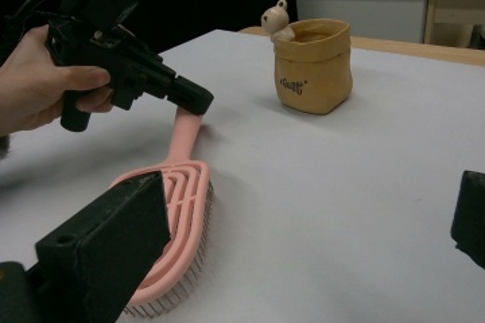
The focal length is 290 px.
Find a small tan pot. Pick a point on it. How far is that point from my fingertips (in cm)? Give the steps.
Where the fingertips would meet: pixel (305, 178), depth ~ 11.2 cm
Small tan pot: pixel (313, 77), depth ~ 28.1 cm
Ahead = object depth - fingertip depth = 28.1 - 11.2 = 16.9 cm
Right of the fingertips ~ 2.1 cm
Down from the fingertips ~ -8.7 cm
Distance = sqrt(ahead**2 + right**2 + down**2) = sqrt(16.9**2 + 2.1**2 + (-8.7)**2) = 19.1 cm
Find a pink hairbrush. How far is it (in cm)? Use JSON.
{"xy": [166, 285], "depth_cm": 15.2}
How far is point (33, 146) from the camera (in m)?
0.38
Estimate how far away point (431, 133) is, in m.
0.25
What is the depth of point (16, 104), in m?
0.23
